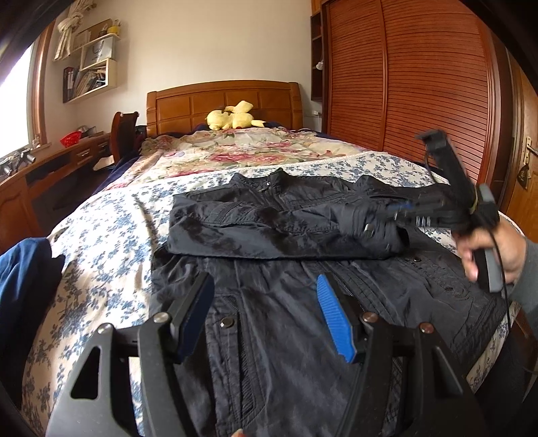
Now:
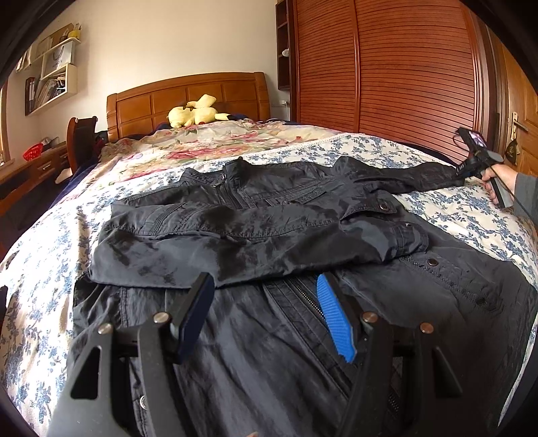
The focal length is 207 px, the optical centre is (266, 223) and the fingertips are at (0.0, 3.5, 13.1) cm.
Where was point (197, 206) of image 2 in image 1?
[251, 205]
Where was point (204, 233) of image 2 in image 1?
[260, 224]
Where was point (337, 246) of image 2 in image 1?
[351, 242]
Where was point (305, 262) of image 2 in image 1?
[330, 252]
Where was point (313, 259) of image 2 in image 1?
[336, 251]
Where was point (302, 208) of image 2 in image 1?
[328, 215]
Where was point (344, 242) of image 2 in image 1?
[357, 240]
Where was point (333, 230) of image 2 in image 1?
[350, 232]
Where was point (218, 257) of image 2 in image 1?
[271, 240]
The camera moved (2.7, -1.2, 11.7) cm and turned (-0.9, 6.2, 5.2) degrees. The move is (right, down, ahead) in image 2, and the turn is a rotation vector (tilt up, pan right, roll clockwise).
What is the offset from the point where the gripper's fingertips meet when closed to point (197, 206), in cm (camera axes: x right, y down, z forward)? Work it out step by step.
Same point in image 1: (251, 205)
Lens distortion: too large to triangulate
Depth ≈ 31.1 cm
Right of the camera ≈ -11.0 cm
Down from the camera ≈ -2.6 cm
From the fingertips = (right, down, depth) - fingertips = (-11.0, -2.6, 31.1) - (0.0, 3.5, 13.1) = (-11.0, -6.1, 18.0) cm
Is that point where the fingertips would close? no
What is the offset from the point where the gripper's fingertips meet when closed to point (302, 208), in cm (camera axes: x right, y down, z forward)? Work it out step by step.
Same point in image 1: (328, 215)
Lens distortion: small
With the camera's turn undone = (328, 215) rotated by (0.9, -6.2, -5.2) degrees = (303, 208)
Shift in x = 303 - 302 = 1 px, too small to triangulate
Depth ≈ 31.2 cm
Right of the camera = (x - centre x) × depth / focal length = (302 - 266) × 31.2 / 207 = 5.4 cm
Down from the camera = (y - centre y) × depth / focal length = (208 - 223) × 31.2 / 207 = -2.3 cm
From the fingertips = (right, down, depth) - fingertips = (5.4, -2.3, 31.2) - (0.0, 3.5, 13.1) = (5.4, -5.8, 18.1) cm
Is that point where the fingertips would close? no
